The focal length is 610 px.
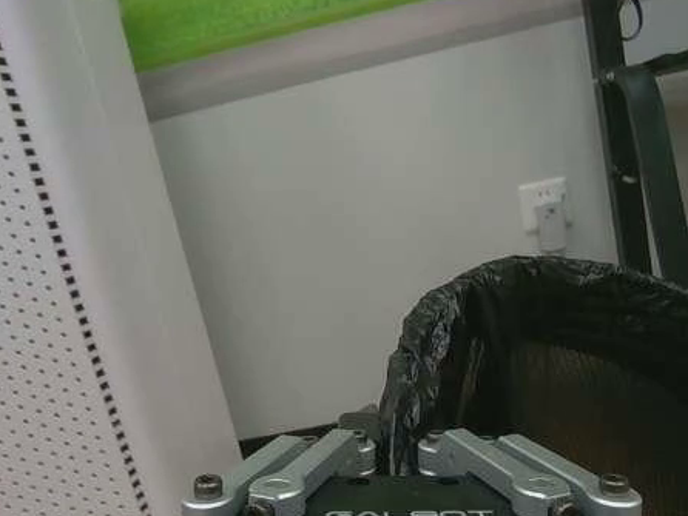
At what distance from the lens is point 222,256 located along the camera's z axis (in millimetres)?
1133

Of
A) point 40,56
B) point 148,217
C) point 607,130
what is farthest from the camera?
point 607,130

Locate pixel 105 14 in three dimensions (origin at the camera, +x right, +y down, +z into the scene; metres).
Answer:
(-0.295, -0.302, 0.768)

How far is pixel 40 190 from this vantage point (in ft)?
1.906

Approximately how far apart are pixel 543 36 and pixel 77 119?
2.507 ft

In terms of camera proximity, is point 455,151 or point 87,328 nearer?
point 87,328

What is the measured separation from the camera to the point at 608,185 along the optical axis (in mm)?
961

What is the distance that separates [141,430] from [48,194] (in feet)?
0.835

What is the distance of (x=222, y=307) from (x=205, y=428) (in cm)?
39.0

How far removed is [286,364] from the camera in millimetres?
1162

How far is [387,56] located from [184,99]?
0.364 meters

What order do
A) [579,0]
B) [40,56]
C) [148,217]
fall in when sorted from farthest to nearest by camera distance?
[579,0] → [148,217] → [40,56]

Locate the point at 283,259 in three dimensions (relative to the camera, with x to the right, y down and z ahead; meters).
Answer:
(-0.112, 0.004, 1.127)

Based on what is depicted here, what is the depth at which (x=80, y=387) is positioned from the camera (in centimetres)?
60.7

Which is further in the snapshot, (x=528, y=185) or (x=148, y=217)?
(x=528, y=185)

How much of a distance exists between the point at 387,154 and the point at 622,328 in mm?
849

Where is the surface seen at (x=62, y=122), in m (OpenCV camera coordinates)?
(-0.273, -0.131, 0.599)

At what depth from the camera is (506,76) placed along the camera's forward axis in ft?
3.423

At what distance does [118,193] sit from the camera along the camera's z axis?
26.99 inches

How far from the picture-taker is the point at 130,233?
69.3 cm

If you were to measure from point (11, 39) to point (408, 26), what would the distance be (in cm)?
65.6

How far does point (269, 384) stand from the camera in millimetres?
1172

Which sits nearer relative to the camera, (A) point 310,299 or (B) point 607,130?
(B) point 607,130
